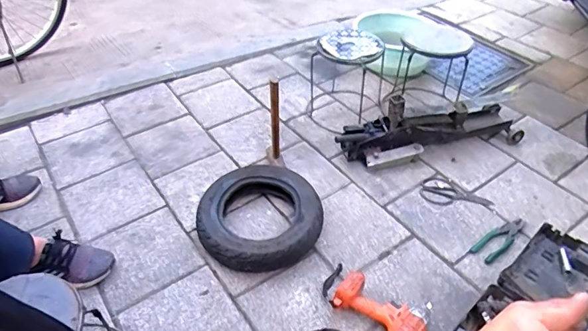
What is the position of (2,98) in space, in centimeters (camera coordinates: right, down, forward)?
(-106.3, -24.6, 155.7)

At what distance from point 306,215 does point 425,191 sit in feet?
1.271

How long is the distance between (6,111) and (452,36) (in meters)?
1.544

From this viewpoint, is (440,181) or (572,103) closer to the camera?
(440,181)

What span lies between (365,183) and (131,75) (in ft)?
3.423

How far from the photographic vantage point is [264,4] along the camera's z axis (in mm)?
2207

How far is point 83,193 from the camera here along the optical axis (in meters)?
1.303

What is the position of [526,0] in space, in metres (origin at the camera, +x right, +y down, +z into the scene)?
(1.177, -0.835, 2.161)

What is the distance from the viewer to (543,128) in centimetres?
146.0

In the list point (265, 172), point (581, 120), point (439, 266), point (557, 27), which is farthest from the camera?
point (557, 27)

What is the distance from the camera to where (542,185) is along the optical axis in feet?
4.213

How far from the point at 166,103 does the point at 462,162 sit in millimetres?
1046

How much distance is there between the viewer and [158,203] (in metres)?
1.243

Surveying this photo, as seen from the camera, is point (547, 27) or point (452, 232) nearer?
point (452, 232)

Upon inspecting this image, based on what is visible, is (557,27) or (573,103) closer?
(573,103)

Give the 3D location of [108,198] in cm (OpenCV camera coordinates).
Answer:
(-55.8, 9.9, 128.4)

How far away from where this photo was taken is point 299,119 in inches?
60.22

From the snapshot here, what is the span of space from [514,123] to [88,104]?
1.518 m

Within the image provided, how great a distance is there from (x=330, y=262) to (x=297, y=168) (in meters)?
0.357

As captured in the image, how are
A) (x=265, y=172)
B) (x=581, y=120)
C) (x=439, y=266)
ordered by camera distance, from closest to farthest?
(x=439, y=266), (x=265, y=172), (x=581, y=120)

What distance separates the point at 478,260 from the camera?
3.607 ft

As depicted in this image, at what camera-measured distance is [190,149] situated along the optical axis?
1.423 m

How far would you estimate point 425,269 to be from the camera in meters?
1.087
